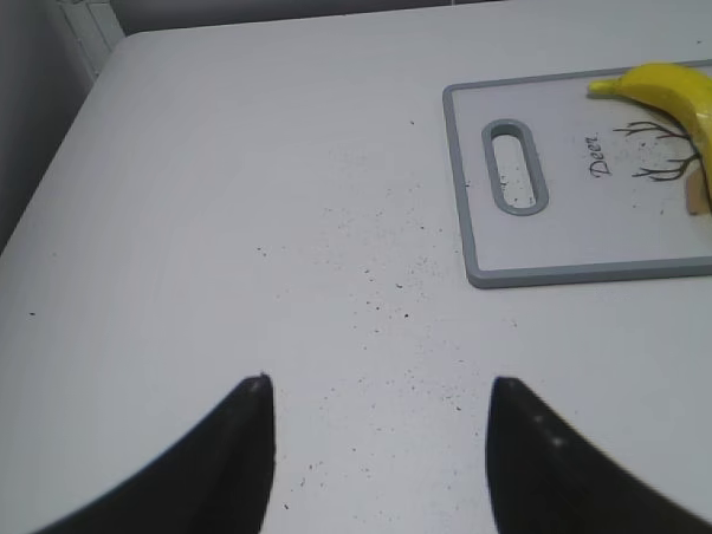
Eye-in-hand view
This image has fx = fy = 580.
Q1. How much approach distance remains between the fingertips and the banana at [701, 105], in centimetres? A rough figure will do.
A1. About 35 cm

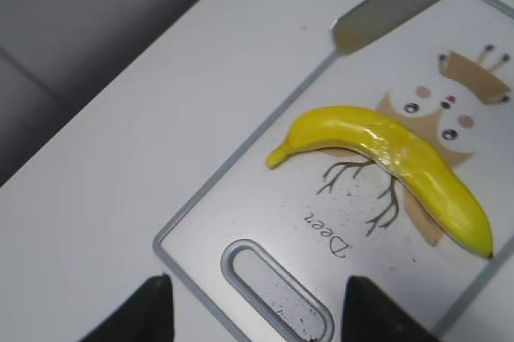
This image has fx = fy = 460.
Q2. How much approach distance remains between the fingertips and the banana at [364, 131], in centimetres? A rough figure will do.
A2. About 25 cm

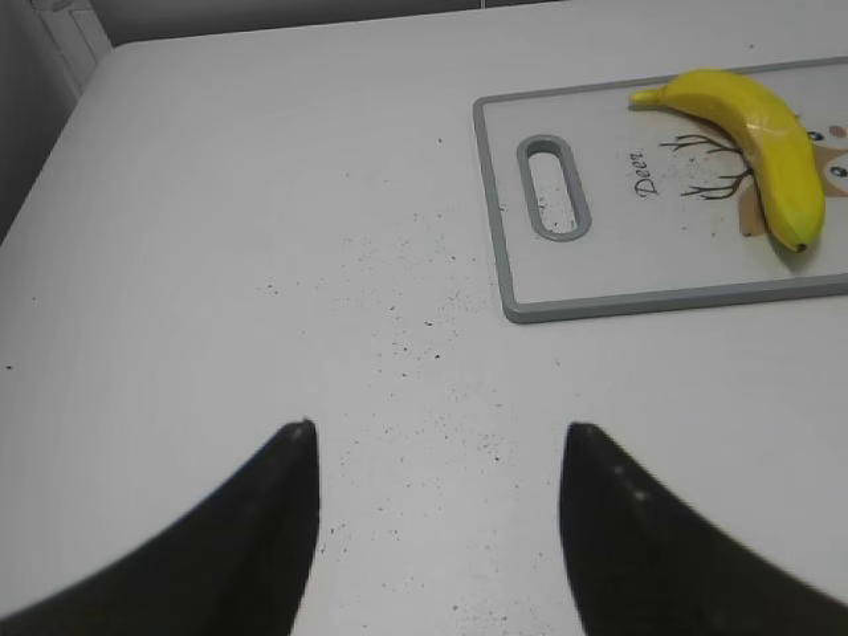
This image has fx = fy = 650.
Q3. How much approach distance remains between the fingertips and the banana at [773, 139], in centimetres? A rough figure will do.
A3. About 34 cm

